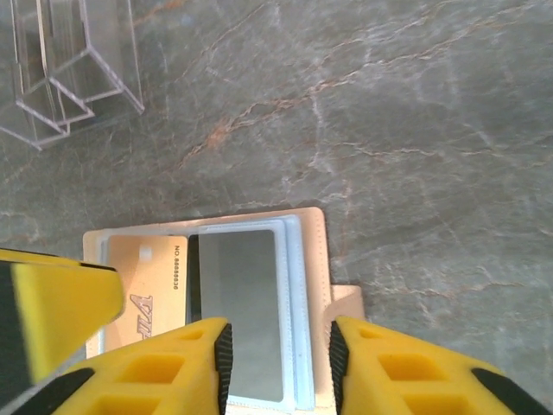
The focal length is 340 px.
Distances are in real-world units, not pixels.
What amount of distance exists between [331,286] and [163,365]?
0.119 metres

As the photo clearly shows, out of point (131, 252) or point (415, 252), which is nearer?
point (415, 252)

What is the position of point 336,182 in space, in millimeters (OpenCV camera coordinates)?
(30, -12, 181)

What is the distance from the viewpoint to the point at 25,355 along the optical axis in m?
0.096

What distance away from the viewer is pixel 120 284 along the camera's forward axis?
0.132m

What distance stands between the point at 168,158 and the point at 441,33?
16.9 centimetres

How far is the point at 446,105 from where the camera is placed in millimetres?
168

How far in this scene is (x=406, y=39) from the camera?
0.176 meters

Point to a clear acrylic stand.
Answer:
(69,69)

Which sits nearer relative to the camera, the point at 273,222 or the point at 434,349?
the point at 434,349

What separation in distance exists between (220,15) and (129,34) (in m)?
0.069

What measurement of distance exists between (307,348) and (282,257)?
4.8cm

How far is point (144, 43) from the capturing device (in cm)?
22.6

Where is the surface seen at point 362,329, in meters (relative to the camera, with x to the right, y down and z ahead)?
(0.020, 0.030, 0.080)

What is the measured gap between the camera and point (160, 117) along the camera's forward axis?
0.218 meters

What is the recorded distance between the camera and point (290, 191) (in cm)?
18.8

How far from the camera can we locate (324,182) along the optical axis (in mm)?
183
